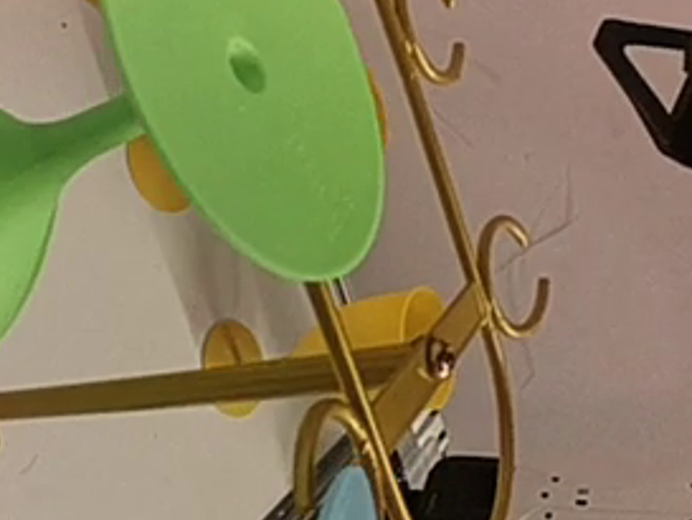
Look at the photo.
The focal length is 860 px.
Depth to pixel 1,247, please. Give it in centimetres. Tell me briefly.
=> Roughly 17 cm.
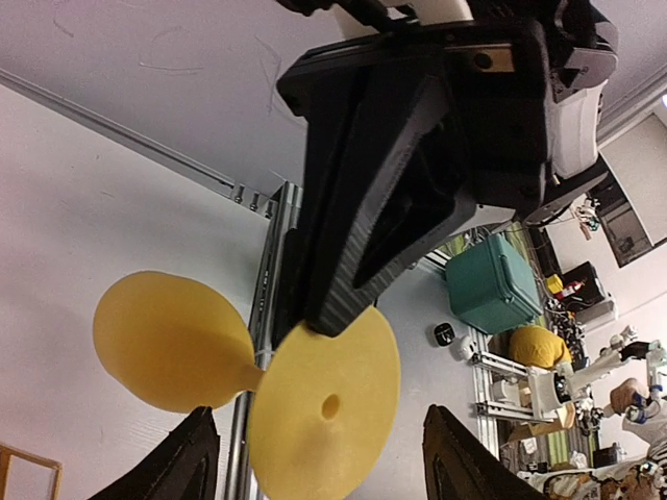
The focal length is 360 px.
Depth to pixel 120,394, please. Give it in centimetres. Tell me briefly.
=> Roughly 32 cm.
